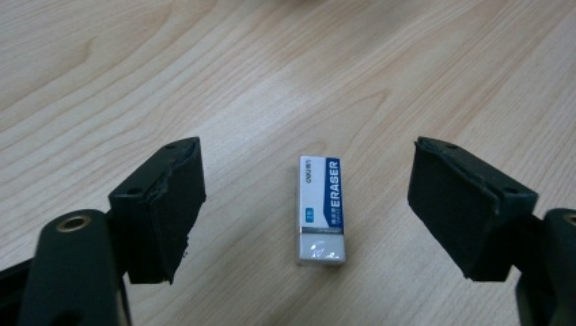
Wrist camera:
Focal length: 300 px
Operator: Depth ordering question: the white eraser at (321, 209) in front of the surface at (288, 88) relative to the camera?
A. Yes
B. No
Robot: A
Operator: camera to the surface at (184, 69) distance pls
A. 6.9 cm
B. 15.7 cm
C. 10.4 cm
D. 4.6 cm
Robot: B
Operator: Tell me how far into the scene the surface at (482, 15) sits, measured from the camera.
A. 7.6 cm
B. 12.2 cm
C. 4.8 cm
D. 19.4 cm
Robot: D
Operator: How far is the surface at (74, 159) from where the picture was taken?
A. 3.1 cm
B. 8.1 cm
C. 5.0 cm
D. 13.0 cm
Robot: D
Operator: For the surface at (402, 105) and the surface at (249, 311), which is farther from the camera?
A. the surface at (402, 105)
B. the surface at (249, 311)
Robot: A
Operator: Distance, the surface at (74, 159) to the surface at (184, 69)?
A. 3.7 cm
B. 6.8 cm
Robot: B
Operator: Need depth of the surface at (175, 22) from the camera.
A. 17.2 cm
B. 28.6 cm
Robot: A
